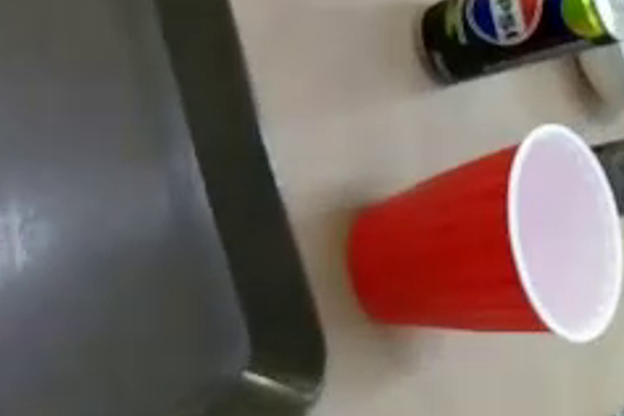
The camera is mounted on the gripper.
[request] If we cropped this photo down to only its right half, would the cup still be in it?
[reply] Yes
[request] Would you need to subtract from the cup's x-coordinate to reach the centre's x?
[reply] Yes
